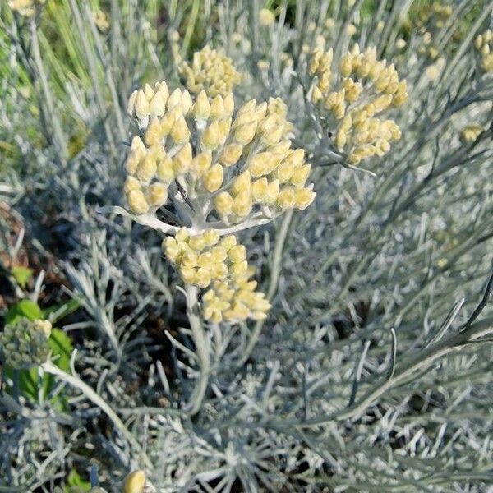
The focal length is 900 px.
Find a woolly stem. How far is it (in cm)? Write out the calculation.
Pixel: (200, 350)
Endpoints: (193, 286), (198, 411)
Apparent size = √((198 − 193)² + (411 − 286)²) = 125 px
Real size ≈ 2.7 cm
Depth = focal length × real size / apparent size = 900 × 2.7 / 125 = 19.4 cm
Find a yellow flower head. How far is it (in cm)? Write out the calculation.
Pixel: (357, 100)
Endpoints: (347, 52), (370, 156)
Apparent size = √((370 − 347)² + (156 − 52)²) = 107 px
Real size ≈ 2.4 cm
Depth = focal length × real size / apparent size = 900 × 2.4 / 107 = 20.2 cm
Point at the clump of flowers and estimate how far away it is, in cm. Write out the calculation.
Pixel: (213, 186)
Endpoints: (195, 95), (241, 319)
Apparent size = √((241 − 195)² + (319 − 95)²) = 229 px
Real size ≈ 4.5 cm
Depth = focal length × real size / apparent size = 900 × 4.5 / 229 = 17.7 cm
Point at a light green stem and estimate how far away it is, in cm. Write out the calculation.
Pixel: (271, 284)
Endpoints: (240, 366), (291, 210)
Apparent size = √((291 − 240)² + (366 − 210)²) = 164 px
Real size ≈ 4.3 cm
Depth = focal length × real size / apparent size = 900 × 4.3 / 164 = 23.6 cm
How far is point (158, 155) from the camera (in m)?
0.170
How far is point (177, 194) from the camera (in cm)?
17.8
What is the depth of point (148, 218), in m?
0.173
